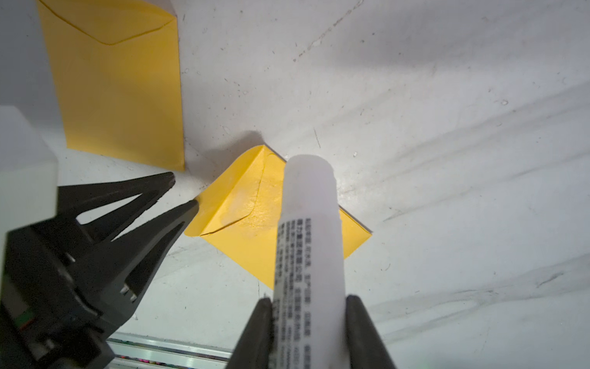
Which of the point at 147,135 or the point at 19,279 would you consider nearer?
the point at 19,279

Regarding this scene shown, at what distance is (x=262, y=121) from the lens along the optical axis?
194 mm

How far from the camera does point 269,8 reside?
16.0 cm

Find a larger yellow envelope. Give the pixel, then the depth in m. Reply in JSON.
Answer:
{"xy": [116, 88], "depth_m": 0.205}

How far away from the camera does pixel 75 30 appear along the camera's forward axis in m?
0.191

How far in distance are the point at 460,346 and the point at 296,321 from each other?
0.254 metres

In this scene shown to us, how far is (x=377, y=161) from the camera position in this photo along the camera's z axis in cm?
19.0

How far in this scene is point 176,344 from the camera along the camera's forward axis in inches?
13.26

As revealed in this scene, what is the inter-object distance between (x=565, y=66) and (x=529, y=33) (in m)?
0.029

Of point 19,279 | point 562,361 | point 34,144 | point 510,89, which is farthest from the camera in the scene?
point 562,361

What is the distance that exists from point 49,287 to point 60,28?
175 mm

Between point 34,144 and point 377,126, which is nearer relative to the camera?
point 34,144

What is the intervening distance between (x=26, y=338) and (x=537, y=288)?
0.322 m

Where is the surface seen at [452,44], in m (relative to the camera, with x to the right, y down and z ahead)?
(0.096, -0.080, 0.149)

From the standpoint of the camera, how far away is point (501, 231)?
194mm

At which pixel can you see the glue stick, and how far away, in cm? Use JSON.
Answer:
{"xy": [310, 225], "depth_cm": 9.1}

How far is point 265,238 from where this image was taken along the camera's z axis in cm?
23.8

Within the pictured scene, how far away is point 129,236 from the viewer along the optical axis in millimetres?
157

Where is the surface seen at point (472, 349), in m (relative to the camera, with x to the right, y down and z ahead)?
(0.167, 0.143, 0.249)
